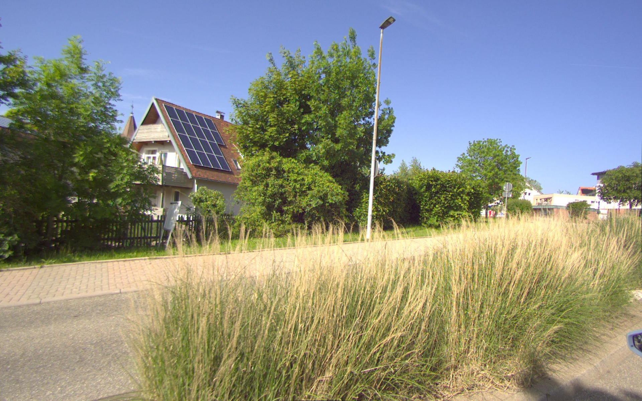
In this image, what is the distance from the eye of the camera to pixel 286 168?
489 inches

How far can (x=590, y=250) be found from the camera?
4128 mm

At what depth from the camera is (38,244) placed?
802cm

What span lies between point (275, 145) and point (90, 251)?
30.5 feet

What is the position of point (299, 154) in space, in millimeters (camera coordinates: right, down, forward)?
(-961, -1876, 13203)

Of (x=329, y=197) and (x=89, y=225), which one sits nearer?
(x=89, y=225)

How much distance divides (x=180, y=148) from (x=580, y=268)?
87.6 feet

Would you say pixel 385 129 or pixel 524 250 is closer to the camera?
pixel 524 250

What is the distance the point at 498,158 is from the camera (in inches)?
1786

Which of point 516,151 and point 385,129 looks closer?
point 385,129

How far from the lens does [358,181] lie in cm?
1422

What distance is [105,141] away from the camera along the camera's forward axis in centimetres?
755

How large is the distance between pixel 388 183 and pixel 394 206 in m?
1.26

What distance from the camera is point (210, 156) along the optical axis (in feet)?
90.9

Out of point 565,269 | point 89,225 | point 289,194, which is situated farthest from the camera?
point 289,194

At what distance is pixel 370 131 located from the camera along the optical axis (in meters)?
14.4

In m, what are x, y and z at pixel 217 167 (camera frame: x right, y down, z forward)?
(-8.96, -2.85, 27.82)

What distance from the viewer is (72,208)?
25.0ft

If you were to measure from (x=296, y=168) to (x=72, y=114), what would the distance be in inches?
271

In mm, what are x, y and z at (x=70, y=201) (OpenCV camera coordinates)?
(-6125, -38, 7971)

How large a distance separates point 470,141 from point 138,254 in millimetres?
49941

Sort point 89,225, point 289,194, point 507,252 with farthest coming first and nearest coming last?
point 289,194 → point 89,225 → point 507,252

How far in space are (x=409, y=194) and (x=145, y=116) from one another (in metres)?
23.6
